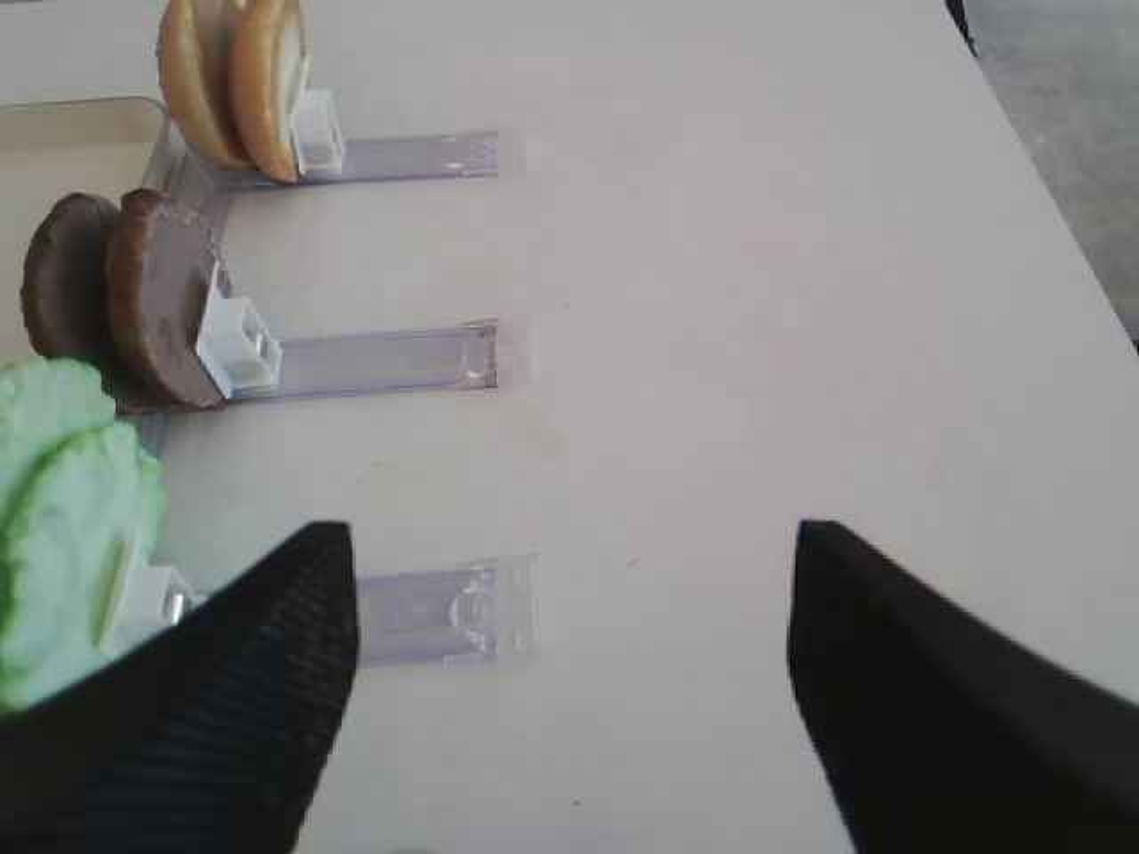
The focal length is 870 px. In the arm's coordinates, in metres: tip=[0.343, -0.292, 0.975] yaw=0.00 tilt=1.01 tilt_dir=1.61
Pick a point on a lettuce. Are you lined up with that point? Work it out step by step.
Lettuce: pixel (63, 516)
Where the gripper would land if it went straight down: (605, 843)
Error right in the picture ≈ -0.159 m
Error up in the picture ≈ 0.075 m
Picture right, in the arm's axes = (cos(yaw), sin(yaw)) = (cos(0.00), sin(0.00)) = (1.000, 0.000)
Picture up, in the arm's axes = (-sin(yaw), cos(yaw)) = (0.000, 1.000)
Move = error right × picture right + error up × picture up = -0.159 × (1.000, 0.000) + 0.075 × (0.000, 1.000) = (-0.159, 0.075) m
Target = tip + move = (0.343, -0.292) + (-0.159, 0.075) = (0.184, -0.217) m
Distance to move = √((-0.159)² + 0.075²) = 0.176 m
Lined up (within 0.02 m)? 0.176 ≥ 0.02, so no
